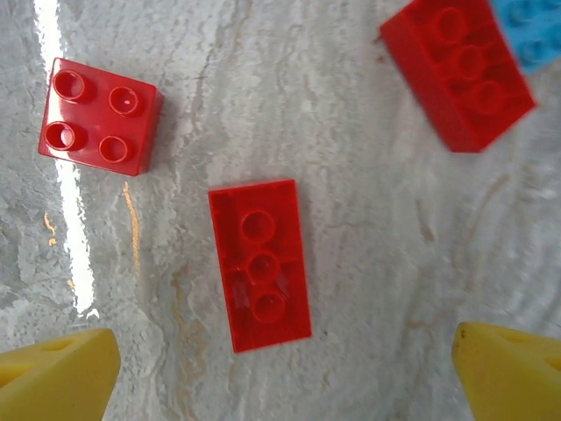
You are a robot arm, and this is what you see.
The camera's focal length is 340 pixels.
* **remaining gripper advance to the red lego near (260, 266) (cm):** 3.9
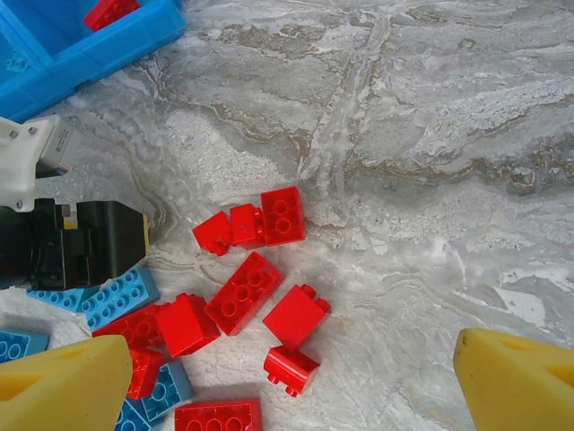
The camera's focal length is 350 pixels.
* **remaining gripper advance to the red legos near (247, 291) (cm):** 16.7
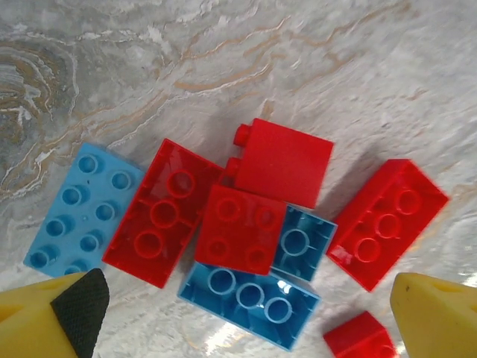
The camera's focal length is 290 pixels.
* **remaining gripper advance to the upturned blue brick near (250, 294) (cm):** 3.8
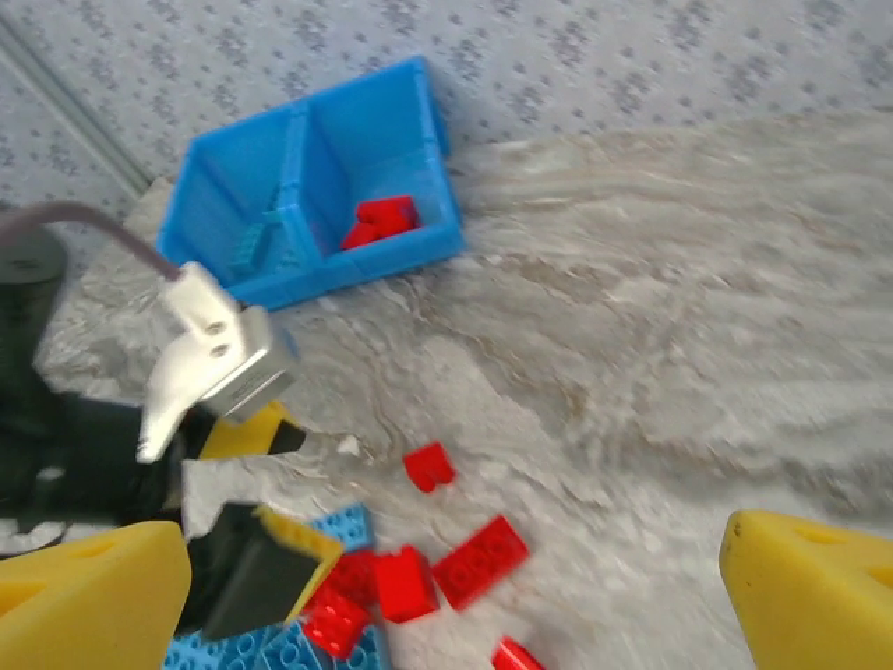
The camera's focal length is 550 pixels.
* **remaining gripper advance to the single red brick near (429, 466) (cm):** 26.6
